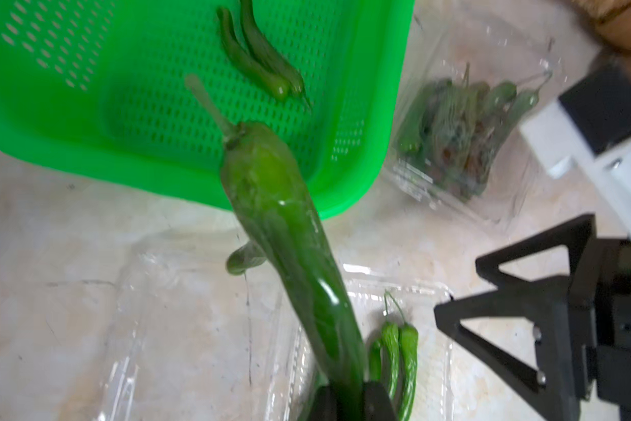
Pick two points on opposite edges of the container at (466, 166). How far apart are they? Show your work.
Physical size: about 21.9 cm
Edge pixels: (447, 211), (495, 17)
Size in pixels = sqrt((495 - 447)^2 + (211 - 17)^2) = 200 px
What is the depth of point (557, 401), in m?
0.15
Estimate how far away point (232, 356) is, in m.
0.28
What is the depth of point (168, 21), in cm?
30.9
